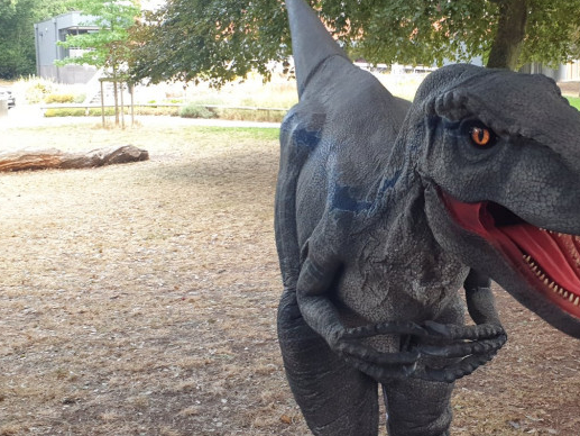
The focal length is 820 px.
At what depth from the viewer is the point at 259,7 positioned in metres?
10.2

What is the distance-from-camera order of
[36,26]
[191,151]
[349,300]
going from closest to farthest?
[349,300] → [191,151] → [36,26]

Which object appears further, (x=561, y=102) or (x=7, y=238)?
(x=7, y=238)

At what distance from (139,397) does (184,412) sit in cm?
39

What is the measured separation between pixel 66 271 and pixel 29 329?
1752mm

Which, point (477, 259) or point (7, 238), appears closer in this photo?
point (477, 259)

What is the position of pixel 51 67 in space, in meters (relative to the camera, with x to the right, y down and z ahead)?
(-12.31, -7.80, 44.63)

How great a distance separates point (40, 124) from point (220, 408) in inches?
746

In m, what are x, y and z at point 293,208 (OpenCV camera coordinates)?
(0.01, -0.03, 2.58)

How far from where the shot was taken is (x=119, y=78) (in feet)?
55.3

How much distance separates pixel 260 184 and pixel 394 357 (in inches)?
408

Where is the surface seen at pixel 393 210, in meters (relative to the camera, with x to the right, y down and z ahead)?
(0.25, -0.02, 1.99)

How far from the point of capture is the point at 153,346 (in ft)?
18.7

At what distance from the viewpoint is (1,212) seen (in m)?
10.8

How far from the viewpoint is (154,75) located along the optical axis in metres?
12.7

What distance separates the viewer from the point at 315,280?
222cm

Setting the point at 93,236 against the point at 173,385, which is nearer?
the point at 173,385

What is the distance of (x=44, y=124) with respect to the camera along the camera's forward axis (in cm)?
2222

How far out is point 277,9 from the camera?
9909 mm

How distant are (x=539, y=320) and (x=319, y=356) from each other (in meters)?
3.87

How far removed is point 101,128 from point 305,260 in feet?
63.1

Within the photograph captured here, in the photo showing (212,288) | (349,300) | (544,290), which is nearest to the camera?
(544,290)

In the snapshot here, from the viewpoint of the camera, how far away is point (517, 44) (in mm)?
10473
